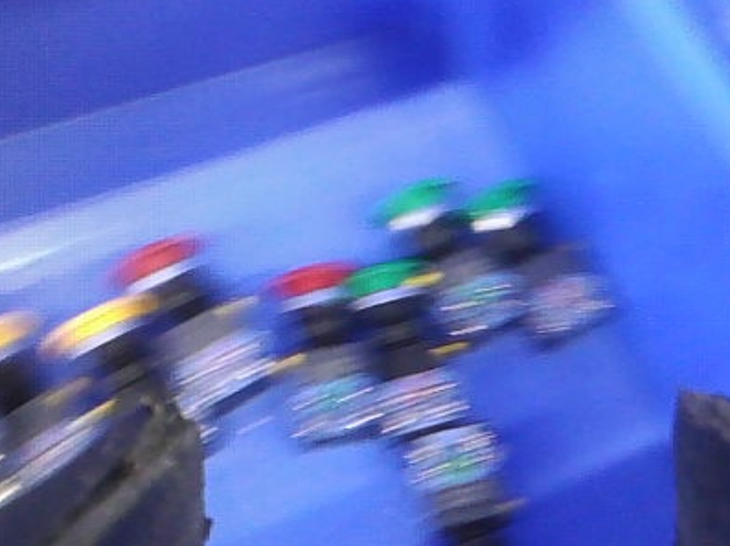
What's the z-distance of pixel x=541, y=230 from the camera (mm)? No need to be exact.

Pixel x=541, y=230 lies at roughly 416 mm from the camera.

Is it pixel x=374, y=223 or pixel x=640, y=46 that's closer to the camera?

Of pixel x=374, y=223 and pixel x=640, y=46, the camera is closer to pixel x=640, y=46.

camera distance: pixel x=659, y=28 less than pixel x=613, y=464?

yes

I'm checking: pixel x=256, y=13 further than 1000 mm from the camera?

no

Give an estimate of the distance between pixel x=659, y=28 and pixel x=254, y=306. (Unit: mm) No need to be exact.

Measured in 3D, the distance from pixel x=659, y=28 to pixel x=254, y=306 is 213 mm.

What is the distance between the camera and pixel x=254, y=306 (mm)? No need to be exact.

The range from the camera to pixel x=254, y=306 is 417 mm.

